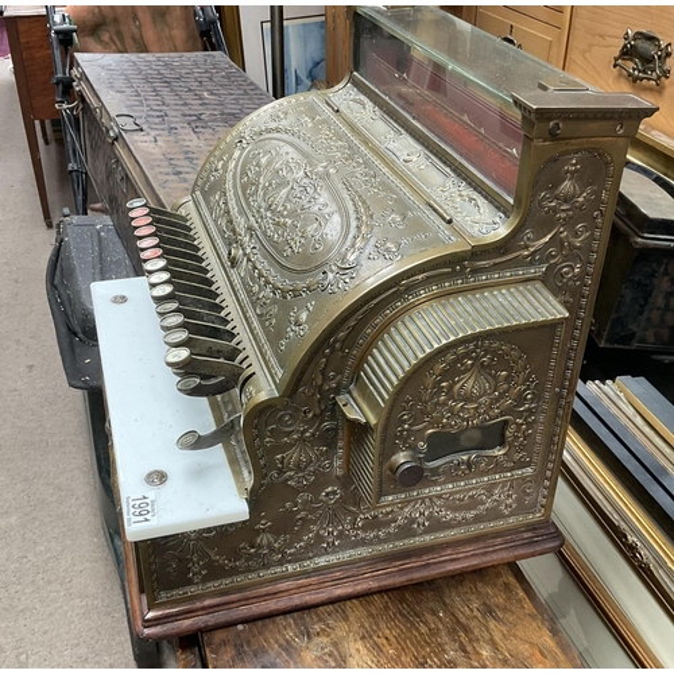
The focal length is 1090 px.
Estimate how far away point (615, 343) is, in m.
1.196
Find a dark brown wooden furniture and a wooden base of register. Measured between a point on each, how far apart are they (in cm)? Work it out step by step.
Dark brown wooden furniture: at (403, 630), depth ≈ 95.2 cm
Wooden base of register: at (372, 608), depth ≈ 96.6 cm
Difference in the image plane ≈ 3.1 cm
Depth difference = 96.6 - 95.2 = 1.4 cm
Straight-line distance = √(difference in the image plane² + depth difference²) = √(3.1² + 1.4²) = 3.4 cm
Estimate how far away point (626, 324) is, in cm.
117.3
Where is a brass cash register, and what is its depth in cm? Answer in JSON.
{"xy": [384, 320], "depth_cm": 84.5}
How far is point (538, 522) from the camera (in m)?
1.000
